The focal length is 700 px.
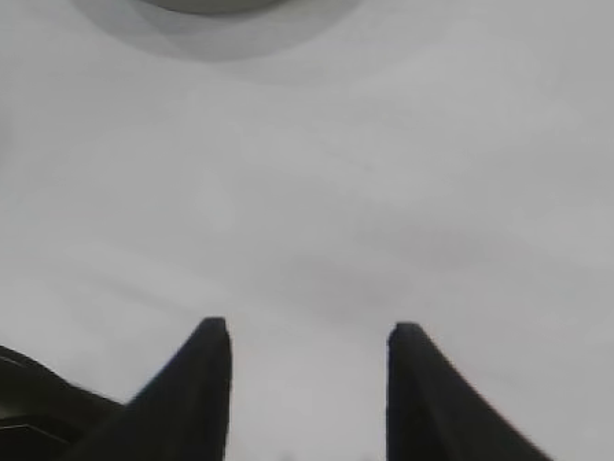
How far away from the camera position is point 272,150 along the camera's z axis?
31.8 cm

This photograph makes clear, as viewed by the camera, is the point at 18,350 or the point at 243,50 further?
the point at 243,50

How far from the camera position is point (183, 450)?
8.0 centimetres

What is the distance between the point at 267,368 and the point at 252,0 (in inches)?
6.69

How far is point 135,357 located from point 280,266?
0.221ft

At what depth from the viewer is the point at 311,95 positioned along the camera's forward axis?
329 mm

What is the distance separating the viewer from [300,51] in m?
0.34

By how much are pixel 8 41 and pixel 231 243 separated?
0.16 m

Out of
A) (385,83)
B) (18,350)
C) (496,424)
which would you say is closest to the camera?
(496,424)

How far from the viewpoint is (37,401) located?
0.27 metres

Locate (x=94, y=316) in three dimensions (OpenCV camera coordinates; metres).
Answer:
(-0.085, 0.034, 0.288)

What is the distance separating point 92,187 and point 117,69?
0.210 feet

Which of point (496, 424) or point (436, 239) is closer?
point (496, 424)

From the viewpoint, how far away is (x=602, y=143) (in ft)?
1.04

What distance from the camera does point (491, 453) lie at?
0.272ft

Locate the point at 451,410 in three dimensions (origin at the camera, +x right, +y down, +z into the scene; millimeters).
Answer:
(19, 23, 92)

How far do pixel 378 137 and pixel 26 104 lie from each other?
0.16m

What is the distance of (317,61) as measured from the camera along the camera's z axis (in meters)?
0.34

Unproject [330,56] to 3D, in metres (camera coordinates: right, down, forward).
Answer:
(0.011, -0.085, 0.338)

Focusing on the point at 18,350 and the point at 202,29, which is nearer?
the point at 18,350

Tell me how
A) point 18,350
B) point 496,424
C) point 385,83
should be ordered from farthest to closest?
point 385,83 → point 18,350 → point 496,424

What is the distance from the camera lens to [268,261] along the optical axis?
0.30 m

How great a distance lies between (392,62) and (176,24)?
10.9cm
